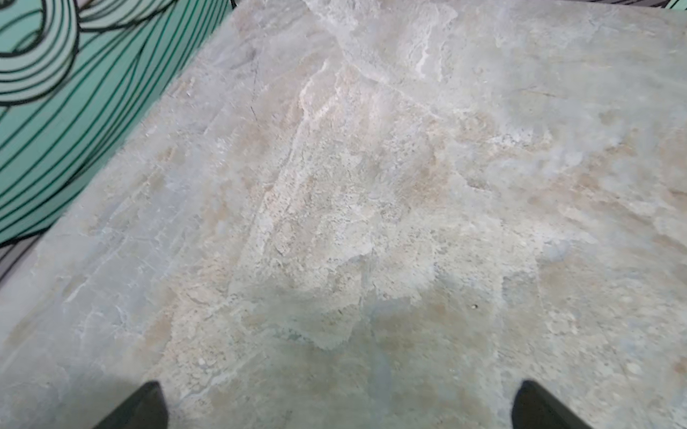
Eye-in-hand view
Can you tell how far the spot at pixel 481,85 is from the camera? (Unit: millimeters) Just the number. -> 277
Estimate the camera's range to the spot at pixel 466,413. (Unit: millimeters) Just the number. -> 163
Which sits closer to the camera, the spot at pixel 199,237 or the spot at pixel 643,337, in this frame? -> spot at pixel 643,337
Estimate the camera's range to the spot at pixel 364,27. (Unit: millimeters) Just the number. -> 329
